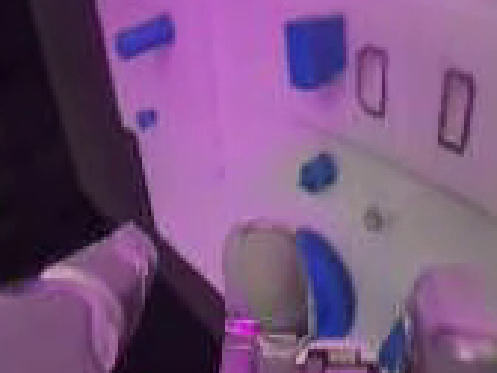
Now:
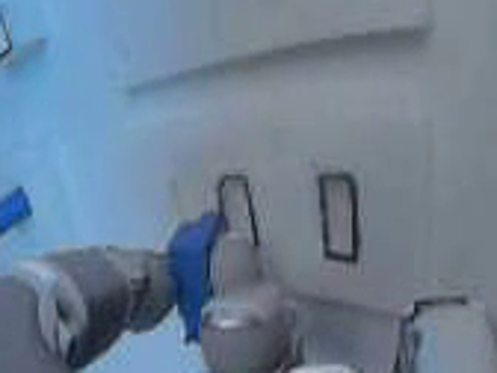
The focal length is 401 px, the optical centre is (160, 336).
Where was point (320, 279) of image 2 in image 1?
[430, 160]
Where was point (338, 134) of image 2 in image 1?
[468, 43]
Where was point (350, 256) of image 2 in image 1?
[458, 147]
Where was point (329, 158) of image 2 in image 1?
[457, 58]
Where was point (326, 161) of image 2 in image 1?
[455, 60]
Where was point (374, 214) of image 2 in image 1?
[484, 118]
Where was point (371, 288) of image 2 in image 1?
[470, 180]
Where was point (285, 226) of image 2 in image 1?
[409, 105]
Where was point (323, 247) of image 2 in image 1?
[438, 133]
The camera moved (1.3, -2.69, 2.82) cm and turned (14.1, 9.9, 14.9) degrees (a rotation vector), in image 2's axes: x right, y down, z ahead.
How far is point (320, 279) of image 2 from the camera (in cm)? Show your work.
In image 1: (430, 160)
Lens distortion: too large to triangulate
Estimated depth ≈ 13.2 cm
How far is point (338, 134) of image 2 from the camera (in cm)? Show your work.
In image 1: (468, 43)
Lens distortion: too large to triangulate
Estimated depth ≈ 10.5 cm
